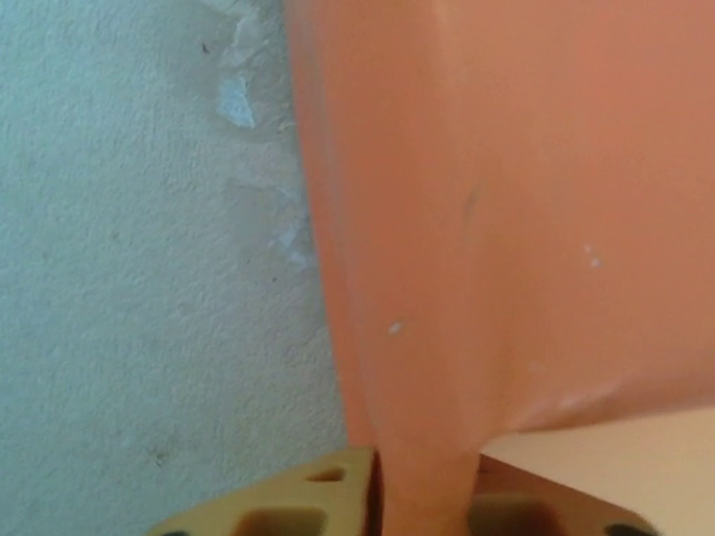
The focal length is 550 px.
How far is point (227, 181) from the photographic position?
0.11 metres

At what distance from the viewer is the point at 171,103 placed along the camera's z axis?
0.12 metres

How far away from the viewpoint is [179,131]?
0.11 meters

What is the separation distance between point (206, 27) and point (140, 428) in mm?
83

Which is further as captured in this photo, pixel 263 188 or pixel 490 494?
pixel 263 188

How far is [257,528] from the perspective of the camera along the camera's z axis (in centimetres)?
7.3

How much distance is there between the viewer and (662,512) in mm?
113

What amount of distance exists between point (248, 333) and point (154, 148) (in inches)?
1.65

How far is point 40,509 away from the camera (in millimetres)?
100

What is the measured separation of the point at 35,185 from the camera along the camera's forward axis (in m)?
0.11

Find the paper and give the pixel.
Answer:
[577,185]

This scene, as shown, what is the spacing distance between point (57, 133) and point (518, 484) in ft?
0.34

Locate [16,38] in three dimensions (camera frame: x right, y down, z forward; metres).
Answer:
(-0.068, -0.046, 0.112)

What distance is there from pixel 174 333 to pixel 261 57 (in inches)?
2.39

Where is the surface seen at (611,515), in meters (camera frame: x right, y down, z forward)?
(0.031, 0.030, 0.064)

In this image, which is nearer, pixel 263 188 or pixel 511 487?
pixel 511 487

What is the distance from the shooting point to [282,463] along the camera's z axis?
106 mm
